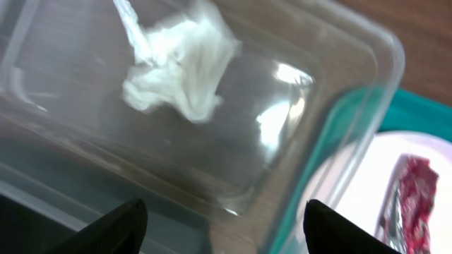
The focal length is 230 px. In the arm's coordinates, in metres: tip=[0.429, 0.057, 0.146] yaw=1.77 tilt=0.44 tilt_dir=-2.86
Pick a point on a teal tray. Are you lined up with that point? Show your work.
Teal tray: pixel (417, 113)
Going straight down, the gripper lands at: (230, 157)
Error right in the image ≈ 0.194 m
Error up in the image ≈ 0.050 m
Image right, in the arm's axes = (cos(yaw), sin(yaw)) = (cos(1.77), sin(1.77)) = (-0.198, 0.980)
Image up, in the arm's axes = (-sin(yaw), cos(yaw)) = (-0.980, -0.198)
Move = error right · image right + error up · image up = 0.194 · (-0.198, 0.980) + 0.050 · (-0.980, -0.198) = (-0.087, 0.180) m
New position = tip + move = (0.429, 0.057) + (-0.087, 0.180) = (0.342, 0.237) m
Length of the move = √((-0.087)² + 0.180²) = 0.200 m
Lined up (within 0.02 m)? 0.200 ≥ 0.02, so no
